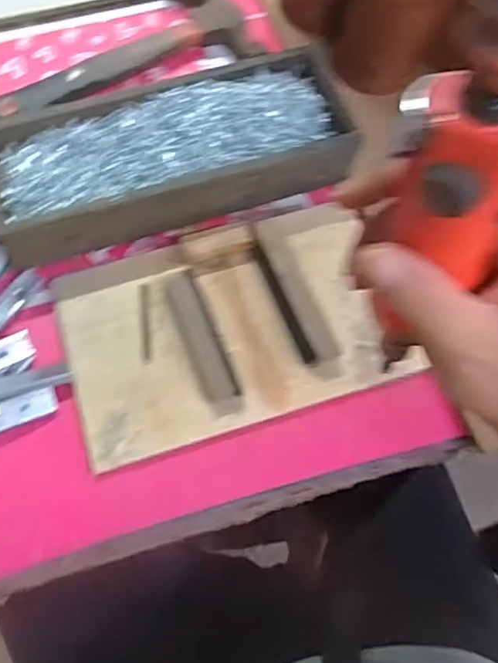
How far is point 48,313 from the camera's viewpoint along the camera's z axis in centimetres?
41.8

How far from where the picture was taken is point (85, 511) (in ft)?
1.27

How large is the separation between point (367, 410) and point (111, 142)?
273mm

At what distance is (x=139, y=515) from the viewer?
15.58 inches

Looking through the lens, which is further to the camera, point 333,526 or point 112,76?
point 333,526

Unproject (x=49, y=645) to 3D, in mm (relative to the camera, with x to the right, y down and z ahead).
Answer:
(-174, 260, 516)

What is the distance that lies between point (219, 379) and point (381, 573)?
9.41 inches

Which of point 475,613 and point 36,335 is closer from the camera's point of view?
point 36,335

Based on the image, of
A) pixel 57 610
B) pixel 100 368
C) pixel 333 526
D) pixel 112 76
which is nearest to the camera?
pixel 100 368

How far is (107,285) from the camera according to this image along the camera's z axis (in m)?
0.43

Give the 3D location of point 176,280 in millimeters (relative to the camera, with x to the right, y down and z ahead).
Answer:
(-57, -41, 433)

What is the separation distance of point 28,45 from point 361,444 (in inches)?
17.74

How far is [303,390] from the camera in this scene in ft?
1.40

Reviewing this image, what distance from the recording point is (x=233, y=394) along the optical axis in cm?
41.9

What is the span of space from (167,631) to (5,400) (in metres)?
0.28

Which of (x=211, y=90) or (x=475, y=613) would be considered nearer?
(x=211, y=90)

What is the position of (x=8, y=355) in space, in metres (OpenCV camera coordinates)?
(-0.173, 0.015, 0.402)

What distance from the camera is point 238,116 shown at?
442mm

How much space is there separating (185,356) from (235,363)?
0.04m

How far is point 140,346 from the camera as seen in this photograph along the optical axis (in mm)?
420

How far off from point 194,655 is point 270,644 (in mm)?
65

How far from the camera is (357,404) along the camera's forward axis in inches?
16.82

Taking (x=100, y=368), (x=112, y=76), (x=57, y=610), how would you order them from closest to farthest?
(x=100, y=368) → (x=112, y=76) → (x=57, y=610)
